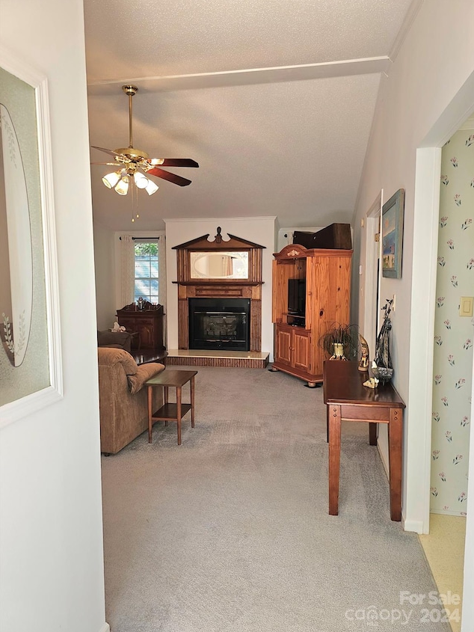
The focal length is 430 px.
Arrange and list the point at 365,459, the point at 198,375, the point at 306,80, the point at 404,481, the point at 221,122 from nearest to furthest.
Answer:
the point at 404,481 → the point at 365,459 → the point at 306,80 → the point at 221,122 → the point at 198,375

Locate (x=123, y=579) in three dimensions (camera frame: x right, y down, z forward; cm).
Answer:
(-54, 125, 205)

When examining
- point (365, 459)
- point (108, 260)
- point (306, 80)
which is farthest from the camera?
point (108, 260)

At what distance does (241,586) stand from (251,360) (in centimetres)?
482

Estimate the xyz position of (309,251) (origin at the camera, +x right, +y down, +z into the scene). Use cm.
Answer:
(97, -85, 572)

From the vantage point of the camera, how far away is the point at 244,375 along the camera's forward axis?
6305mm

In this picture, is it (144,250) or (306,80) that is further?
(144,250)

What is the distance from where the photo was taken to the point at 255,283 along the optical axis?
715cm

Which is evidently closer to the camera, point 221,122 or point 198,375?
point 221,122

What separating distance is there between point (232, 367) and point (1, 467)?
5.72 metres

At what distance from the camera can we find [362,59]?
3.45m

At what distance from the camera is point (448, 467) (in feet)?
8.59

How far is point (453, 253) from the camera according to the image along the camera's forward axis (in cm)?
254

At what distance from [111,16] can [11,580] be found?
299 cm

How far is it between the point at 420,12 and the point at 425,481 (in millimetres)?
2616

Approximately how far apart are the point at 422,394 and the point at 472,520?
1.06 m

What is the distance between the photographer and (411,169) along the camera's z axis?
97.4 inches

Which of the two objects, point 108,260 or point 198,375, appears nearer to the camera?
point 198,375

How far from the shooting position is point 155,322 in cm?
763

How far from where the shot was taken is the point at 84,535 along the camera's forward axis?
5.03ft

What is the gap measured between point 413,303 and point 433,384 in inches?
21.1

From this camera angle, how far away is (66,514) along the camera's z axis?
142cm

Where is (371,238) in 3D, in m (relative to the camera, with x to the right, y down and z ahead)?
(1.49, -0.86, 4.80)
